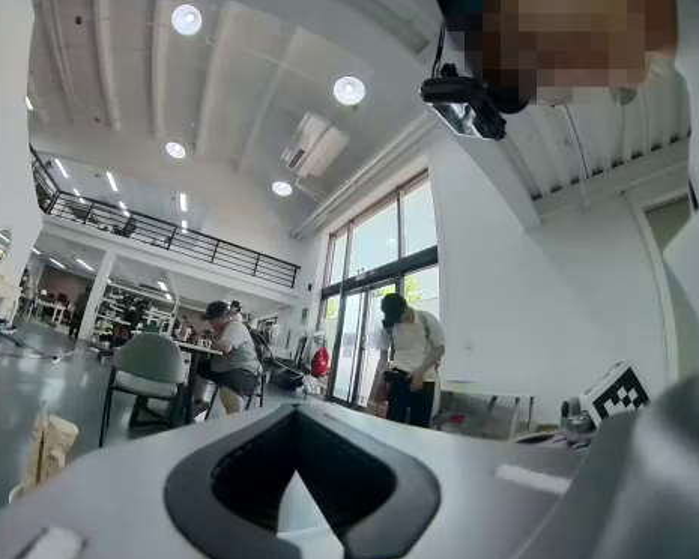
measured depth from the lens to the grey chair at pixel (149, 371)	3 ft.
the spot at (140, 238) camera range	16 ft.
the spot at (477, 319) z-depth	8 ft.
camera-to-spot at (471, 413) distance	7 ft.
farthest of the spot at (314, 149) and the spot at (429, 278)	The spot at (314, 149).
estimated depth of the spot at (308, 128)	14 ft.
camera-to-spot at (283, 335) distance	22 ft.
